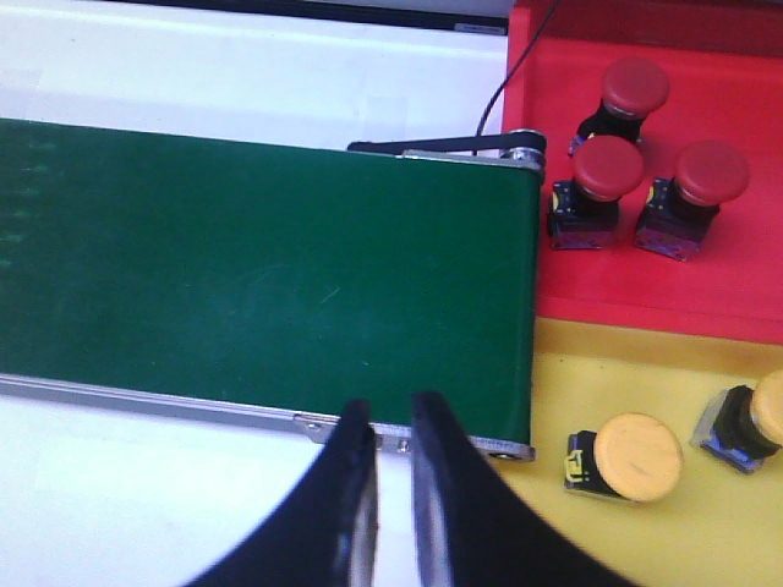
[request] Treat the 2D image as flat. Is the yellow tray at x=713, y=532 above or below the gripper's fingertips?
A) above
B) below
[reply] B)
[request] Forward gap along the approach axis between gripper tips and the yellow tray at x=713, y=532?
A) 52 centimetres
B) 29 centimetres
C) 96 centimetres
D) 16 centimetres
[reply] D)
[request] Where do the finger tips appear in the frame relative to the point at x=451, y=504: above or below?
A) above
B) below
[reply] A)
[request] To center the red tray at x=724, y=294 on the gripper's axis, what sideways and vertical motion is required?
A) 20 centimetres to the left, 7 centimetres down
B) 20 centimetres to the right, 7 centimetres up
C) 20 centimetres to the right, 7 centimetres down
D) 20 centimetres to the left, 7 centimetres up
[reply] C)
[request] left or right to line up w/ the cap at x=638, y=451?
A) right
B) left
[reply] A)
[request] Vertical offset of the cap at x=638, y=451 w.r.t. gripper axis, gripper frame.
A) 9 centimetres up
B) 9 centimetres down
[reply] B)
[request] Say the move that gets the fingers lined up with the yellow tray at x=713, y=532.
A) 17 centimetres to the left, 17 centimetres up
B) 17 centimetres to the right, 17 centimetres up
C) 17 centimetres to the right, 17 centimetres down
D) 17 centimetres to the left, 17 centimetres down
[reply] C)
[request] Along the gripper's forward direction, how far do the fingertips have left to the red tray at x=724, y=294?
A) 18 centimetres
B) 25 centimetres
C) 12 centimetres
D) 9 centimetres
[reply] B)
